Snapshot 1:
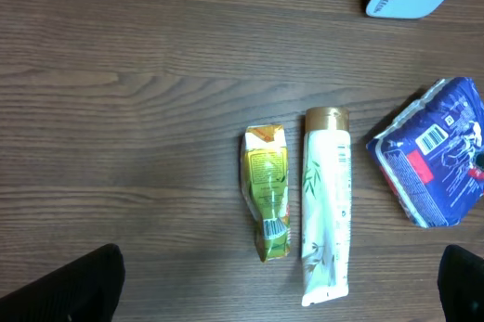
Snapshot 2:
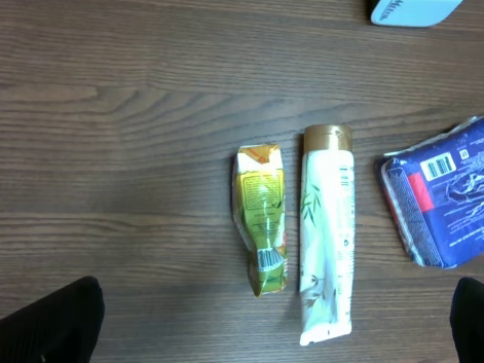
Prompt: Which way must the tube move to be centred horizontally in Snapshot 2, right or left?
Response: left

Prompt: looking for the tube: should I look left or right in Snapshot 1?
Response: right

